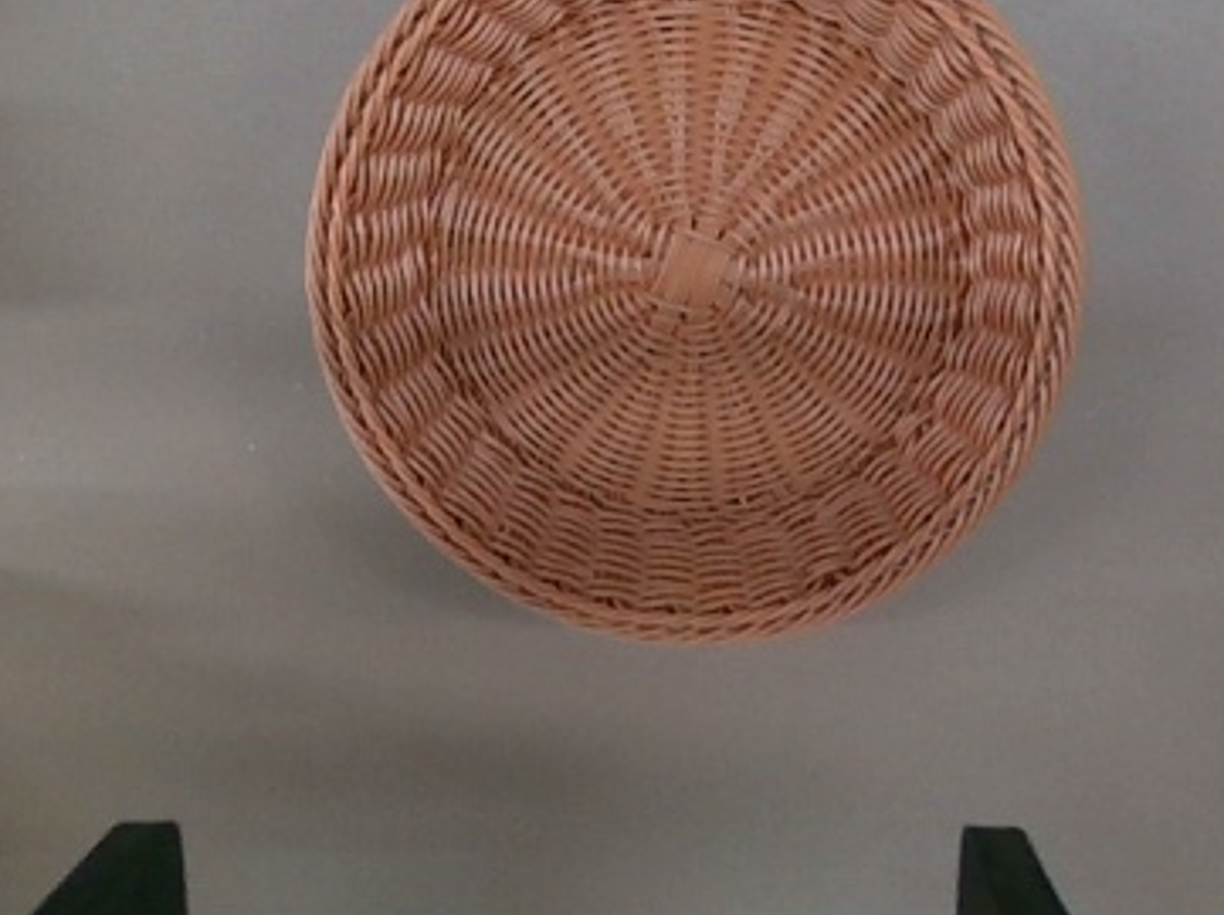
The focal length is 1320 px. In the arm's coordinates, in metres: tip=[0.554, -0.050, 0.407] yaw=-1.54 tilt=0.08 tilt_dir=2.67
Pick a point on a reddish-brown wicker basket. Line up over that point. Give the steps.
Reddish-brown wicker basket: at (696, 255)
Spot straight below the gripper: (683, 325)
Offset right in the picture ≈ 0.006 m
Offset up in the picture ≈ 0.029 m
Picture right, in the arm's axes = (cos(yaw), sin(yaw)) = (cos(-1.54), sin(-1.54)) = (0.031, -1.000)
Picture up, in the arm's axes = (-sin(yaw), cos(yaw)) = (1.000, 0.031)
Move = offset right × picture right + offset up × picture up = 0.006 × (0.031, -1.000) + 0.029 × (1.000, 0.031) = (0.029, -0.005) m
Target = tip + move = (0.554, -0.050) + (0.029, -0.005) = (0.583, -0.055) m
Distance to move = √(0.029² + (-0.005)²) = 0.029 m
Lined up before moving (within 0.02 m)? 0.029 ≥ 0.02, so no
